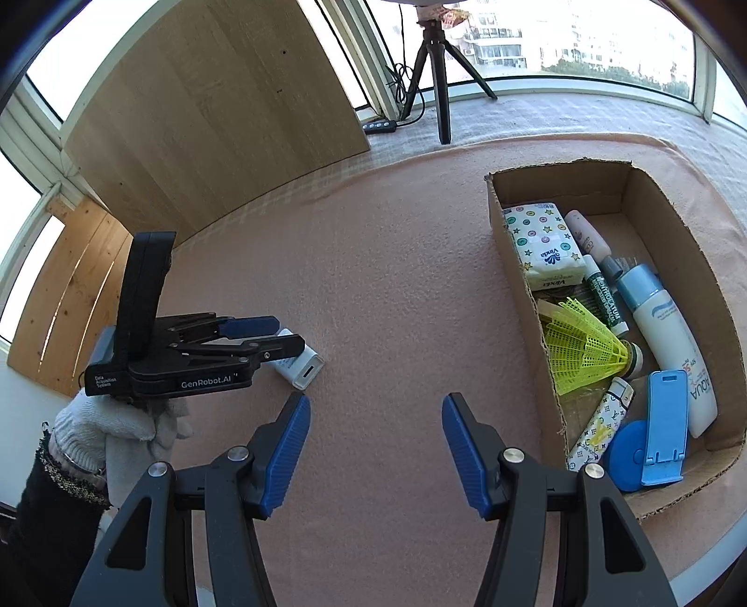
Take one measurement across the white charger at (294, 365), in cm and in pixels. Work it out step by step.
True size ≈ 3.5 cm
Opposite edges: (284, 378), (310, 348)
Size in pixels = √((310 - 284)² + (378 - 348)²) = 40 px
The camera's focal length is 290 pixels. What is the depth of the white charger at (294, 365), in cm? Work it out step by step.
Distance = focal length · true size / size in pixels = 290 · 3.5 / 40 = 25.4 cm
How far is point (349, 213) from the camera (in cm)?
33.1
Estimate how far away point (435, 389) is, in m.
0.211
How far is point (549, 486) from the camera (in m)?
0.063
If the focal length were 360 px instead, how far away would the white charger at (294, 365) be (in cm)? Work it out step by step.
Distance = focal length · true size / size in pixels = 360 · 3.5 / 40 = 31.5 cm
